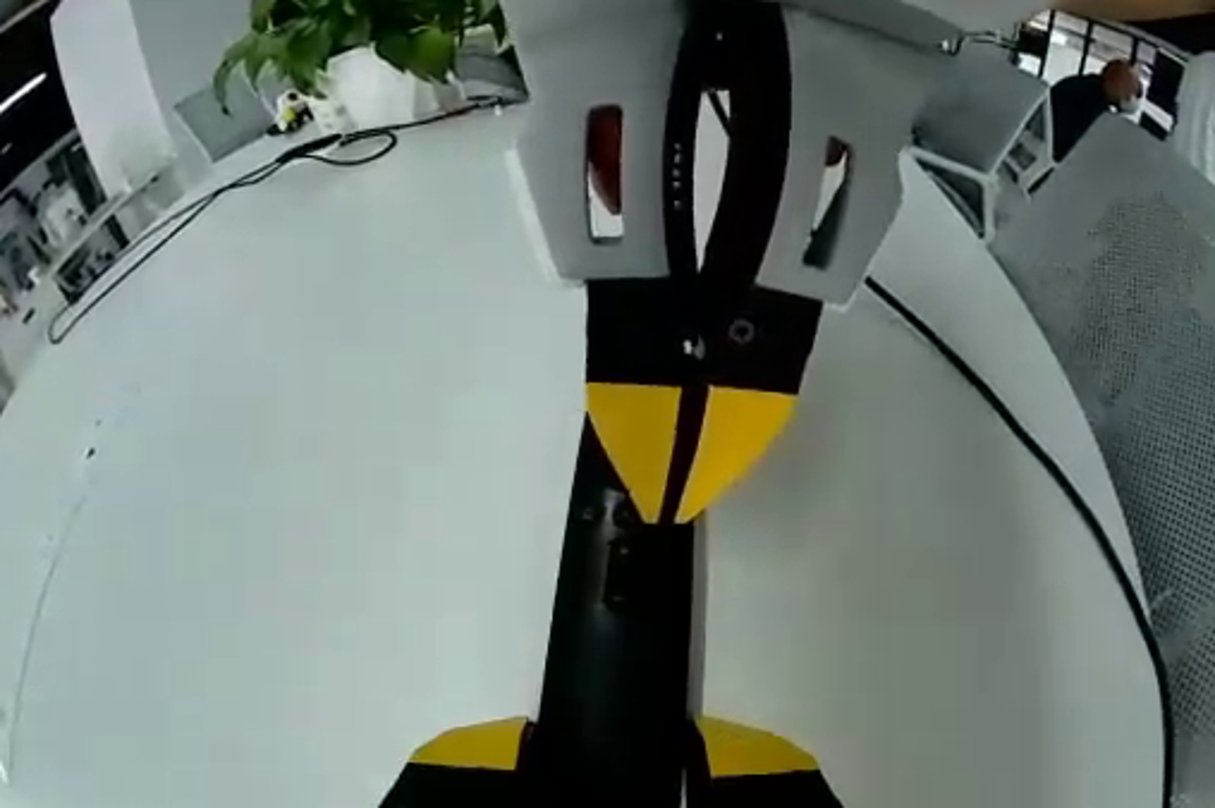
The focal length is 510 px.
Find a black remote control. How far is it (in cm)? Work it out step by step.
Position in the image: (615, 646)
Edge pixels: (553, 623), (686, 632)
Span in the image = √((686 - 553)² + (632 - 623)²) = 133 px
Real span ≈ 3.5 cm
Depth = focal length × real span / span in the image = 510 × 3.5 / 133 = 13.4 cm
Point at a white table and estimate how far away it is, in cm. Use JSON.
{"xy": [257, 574], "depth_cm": 15.5}
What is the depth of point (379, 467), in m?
0.180
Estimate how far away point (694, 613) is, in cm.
14.3
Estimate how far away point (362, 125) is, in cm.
50.1
